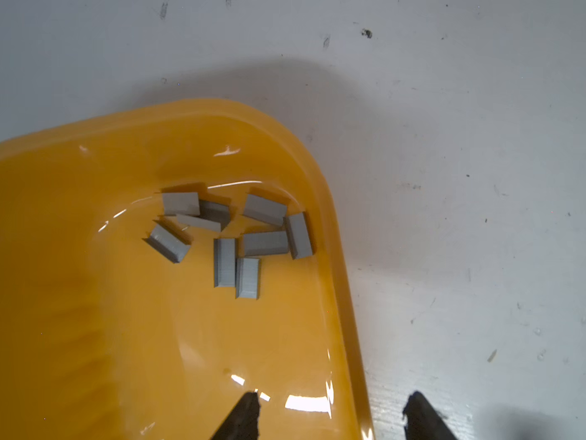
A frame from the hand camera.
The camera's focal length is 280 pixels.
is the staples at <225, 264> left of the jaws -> yep
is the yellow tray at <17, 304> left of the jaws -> yep
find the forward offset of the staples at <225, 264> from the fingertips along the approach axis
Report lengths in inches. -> 3.5
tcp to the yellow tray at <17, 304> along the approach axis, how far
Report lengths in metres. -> 0.050
